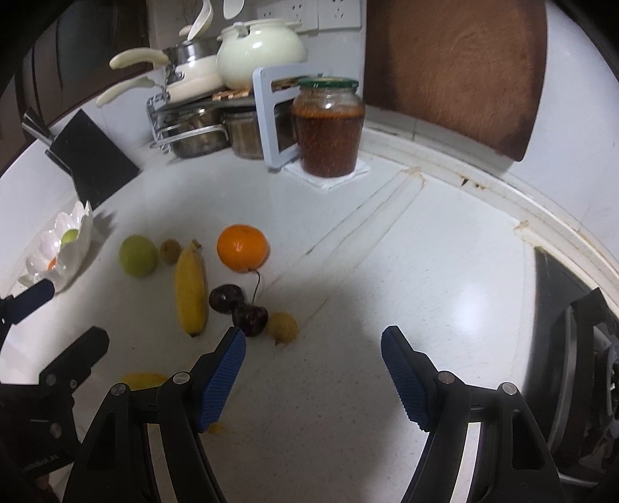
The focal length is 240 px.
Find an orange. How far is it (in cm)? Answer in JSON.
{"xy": [241, 245], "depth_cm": 20.3}
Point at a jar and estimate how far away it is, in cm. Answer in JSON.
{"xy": [327, 110], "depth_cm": 25.1}
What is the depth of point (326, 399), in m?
0.149
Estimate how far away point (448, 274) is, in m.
0.216
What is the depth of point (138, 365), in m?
0.159
